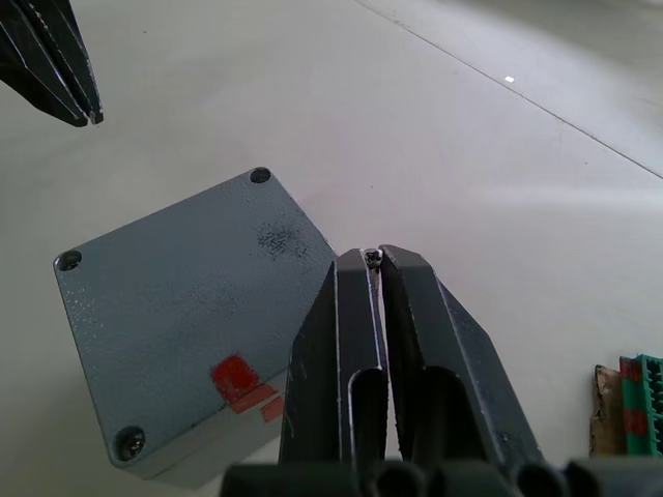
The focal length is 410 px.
How far into the scene is the point at (471,340), counting from the camera? (in mm)
Maybe 67 millimeters.
How far into the scene is the screw at (373,256), counting from the camera? (in mm)
Maybe 103 millimeters.
How far into the scene is the point at (593,378), counting from the camera? (in mm)
Maybe 150 millimeters.
How far into the scene is the point at (595,367), counting from the camera? (in mm)
Maybe 152 millimeters.
How far into the scene is the point at (466,22), counting from the camera? (in mm)
Maybe 323 millimeters.
How far into the scene is the point at (589,428), counting from the camera? (in mm)
Maybe 141 millimeters.
